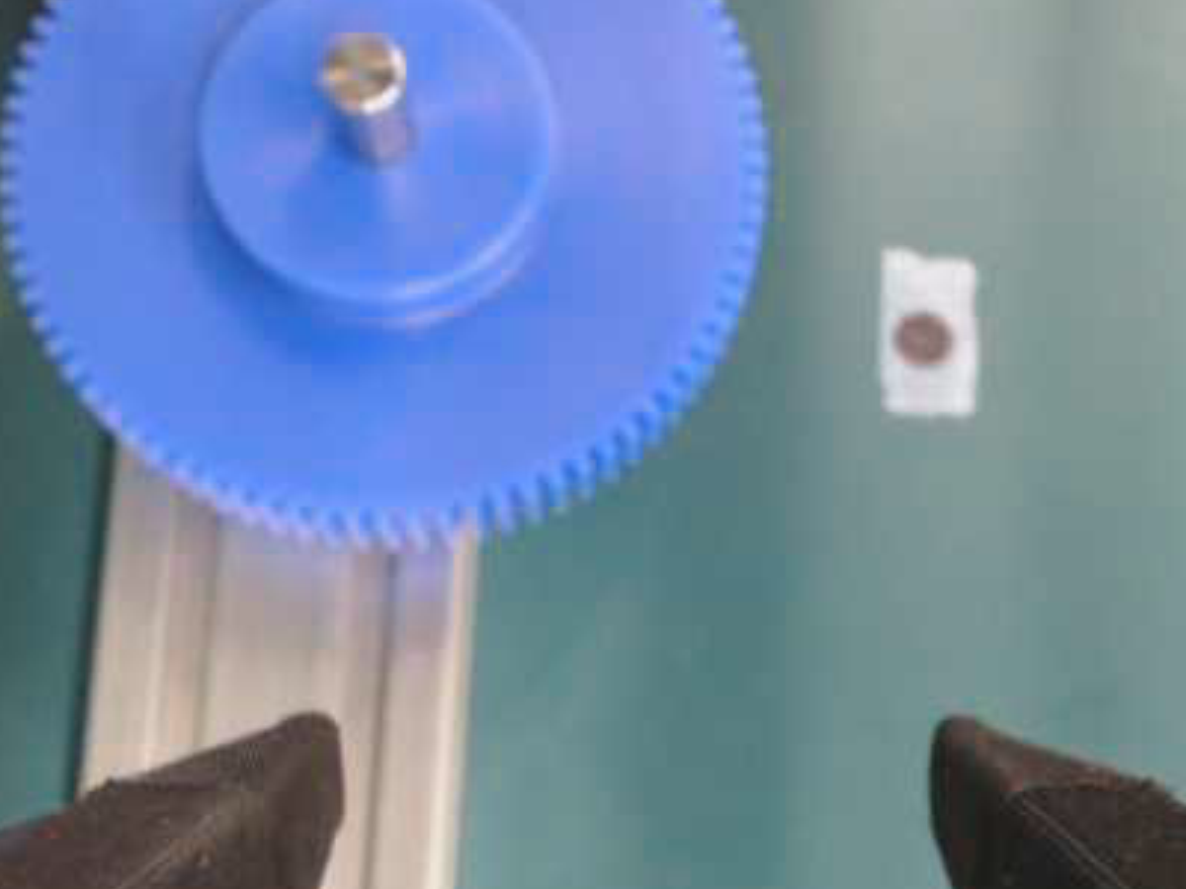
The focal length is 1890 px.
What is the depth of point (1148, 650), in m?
0.352
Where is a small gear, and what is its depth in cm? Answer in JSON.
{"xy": [386, 259], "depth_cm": 29.2}
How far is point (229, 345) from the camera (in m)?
0.300
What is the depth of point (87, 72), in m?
0.304
